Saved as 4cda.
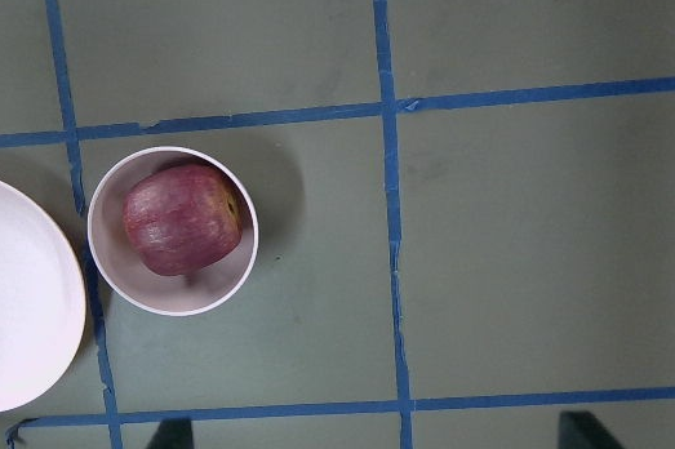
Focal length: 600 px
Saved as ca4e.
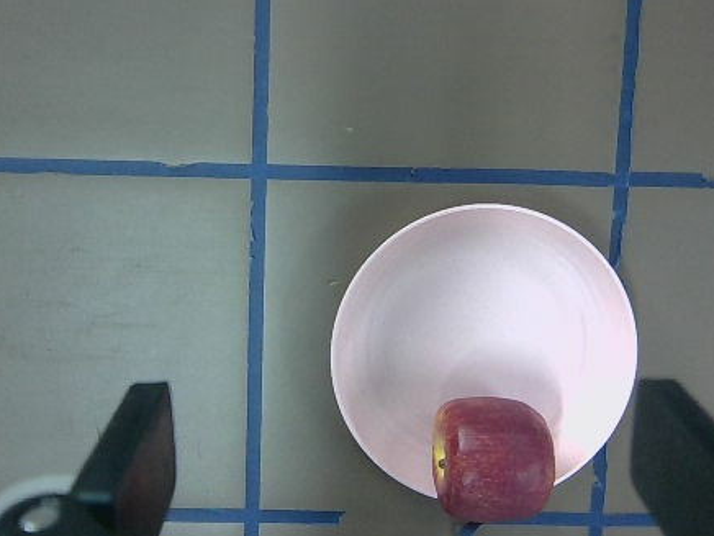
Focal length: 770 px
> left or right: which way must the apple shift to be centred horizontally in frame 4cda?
right
